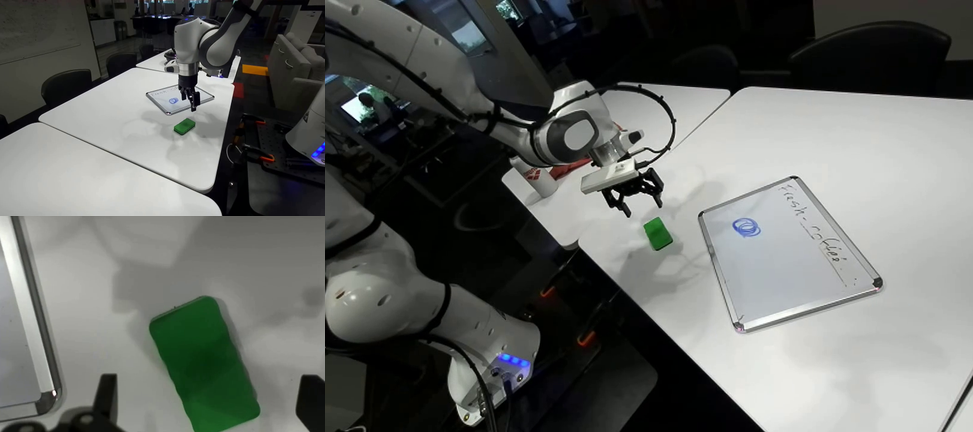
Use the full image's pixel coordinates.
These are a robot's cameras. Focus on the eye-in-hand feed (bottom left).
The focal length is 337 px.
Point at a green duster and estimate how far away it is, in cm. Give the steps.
Pixel: (205, 366)
Edges: (181, 304), (234, 426)
Size in pixels = sqrt((234 - 181)^2 + (426 - 304)^2) = 133 px
Real size: about 10.6 cm
Depth = focal length * real size / size in pixels = 337 * 10.6 / 133 = 26.9 cm
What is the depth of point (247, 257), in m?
0.26
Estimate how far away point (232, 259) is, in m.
0.26
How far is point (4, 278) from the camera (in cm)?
26.5
